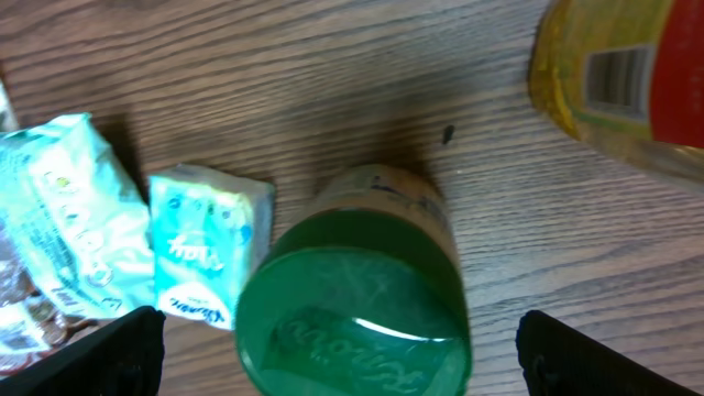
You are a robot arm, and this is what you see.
Suppose the right side of the image were blacked out. Would the bottle located at (617, 72) be hidden?
Yes
Does nudging the bottle located at (617, 72) toward the left edge of the picture mean closing in on the pale teal packet located at (211, 205) sideways?
Yes
Suppose the green-lidded jar gets carried past the pale teal packet located at (211, 205) to its far side. Would it go left or right across the image?
Left
Compared with the pale teal packet located at (211, 205), does the green-lidded jar need the focus ring turned more toward infinity?
No
To touch the green-lidded jar, would the camera have to travel farther than the pale teal packet located at (211, 205) is from it?
No
